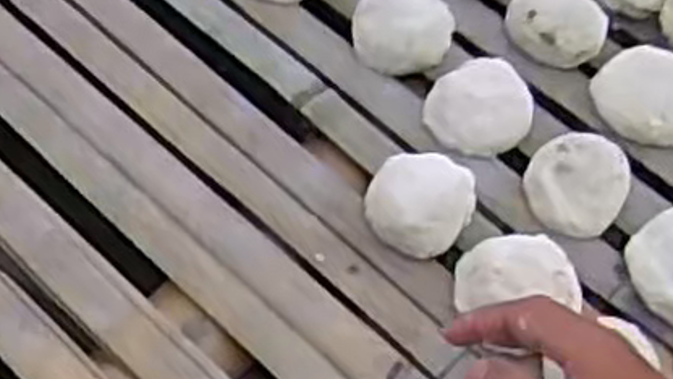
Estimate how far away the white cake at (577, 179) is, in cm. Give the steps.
Endpoints: (522, 185), (632, 185)
True size: about 8.4 cm
Size in pixels = 632 - 522 = 110 px
Focal length: about 1140 px
Depth = focal length * true size / size in pixels = 1140 * 8.4 / 110 = 87.1 cm
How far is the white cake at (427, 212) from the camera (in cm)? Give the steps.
Endpoints: (363, 206), (476, 206)
True size: about 8.4 cm
Size in pixels = 476 - 363 = 113 px
Depth = focal length * true size / size in pixels = 1140 * 8.4 / 113 = 84.7 cm
